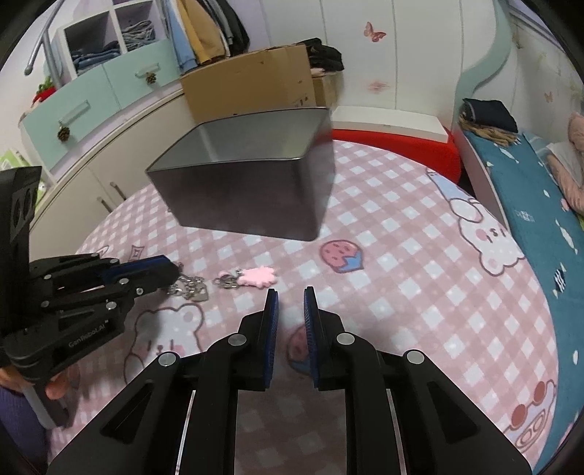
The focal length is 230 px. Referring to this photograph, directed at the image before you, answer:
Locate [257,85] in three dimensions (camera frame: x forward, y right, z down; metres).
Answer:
(0.629, -0.103, -0.536)

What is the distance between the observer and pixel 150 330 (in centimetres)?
14.1

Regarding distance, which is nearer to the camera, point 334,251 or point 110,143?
point 334,251

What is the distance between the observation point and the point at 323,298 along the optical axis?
0.452 ft

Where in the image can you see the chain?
(190,287)

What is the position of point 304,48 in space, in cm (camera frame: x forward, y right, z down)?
(69.7, 7.0, -83.0)

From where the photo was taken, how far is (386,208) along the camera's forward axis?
0.174 m

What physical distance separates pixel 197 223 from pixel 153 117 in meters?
0.797

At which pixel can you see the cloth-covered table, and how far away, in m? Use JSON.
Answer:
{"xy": [402, 292], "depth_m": 0.128}

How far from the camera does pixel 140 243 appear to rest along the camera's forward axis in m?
0.209

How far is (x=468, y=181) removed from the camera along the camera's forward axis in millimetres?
1048

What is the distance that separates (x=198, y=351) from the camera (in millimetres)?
127

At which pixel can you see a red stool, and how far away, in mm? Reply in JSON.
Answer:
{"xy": [398, 146], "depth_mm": 970}

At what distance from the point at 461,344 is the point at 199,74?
99.7cm

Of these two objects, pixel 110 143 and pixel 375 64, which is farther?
pixel 375 64

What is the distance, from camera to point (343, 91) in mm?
1152

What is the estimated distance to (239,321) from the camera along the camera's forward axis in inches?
5.40

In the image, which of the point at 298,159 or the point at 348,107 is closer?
the point at 298,159

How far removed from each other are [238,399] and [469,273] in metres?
0.172

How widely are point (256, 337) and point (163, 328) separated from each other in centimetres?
10.5
